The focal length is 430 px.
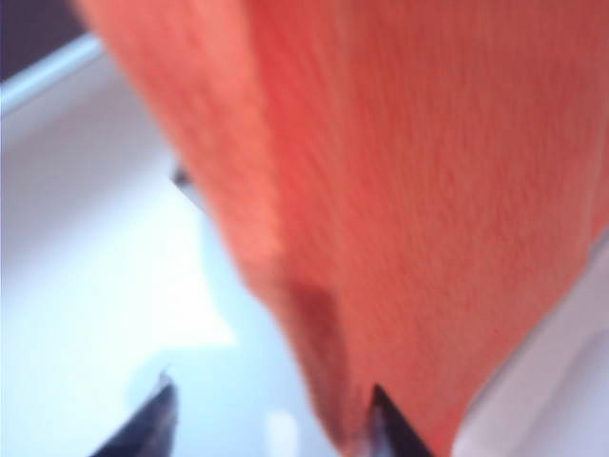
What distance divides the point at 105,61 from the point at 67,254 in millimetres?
172

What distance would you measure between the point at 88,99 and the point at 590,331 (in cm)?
36.9

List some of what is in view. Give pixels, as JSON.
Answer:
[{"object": "cloth", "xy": [400, 209]}]

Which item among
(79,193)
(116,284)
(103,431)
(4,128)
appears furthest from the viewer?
(4,128)

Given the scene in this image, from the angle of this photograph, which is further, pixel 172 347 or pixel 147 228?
pixel 147 228

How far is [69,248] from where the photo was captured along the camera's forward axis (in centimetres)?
27.2

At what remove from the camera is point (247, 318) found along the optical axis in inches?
9.70

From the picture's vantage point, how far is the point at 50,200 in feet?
0.95

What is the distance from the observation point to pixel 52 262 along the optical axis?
10.56 inches

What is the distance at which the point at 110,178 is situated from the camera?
296 mm

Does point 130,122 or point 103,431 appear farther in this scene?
point 130,122

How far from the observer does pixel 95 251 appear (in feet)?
0.89

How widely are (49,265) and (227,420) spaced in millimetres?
148

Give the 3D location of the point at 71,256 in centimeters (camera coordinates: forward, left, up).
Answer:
(27.0, 14.9, -1.7)

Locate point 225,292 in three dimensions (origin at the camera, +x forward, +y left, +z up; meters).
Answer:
(0.255, 0.051, -0.037)

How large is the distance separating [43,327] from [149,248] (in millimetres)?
72

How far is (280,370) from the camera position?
0.762 ft

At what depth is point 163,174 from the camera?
0.971 feet
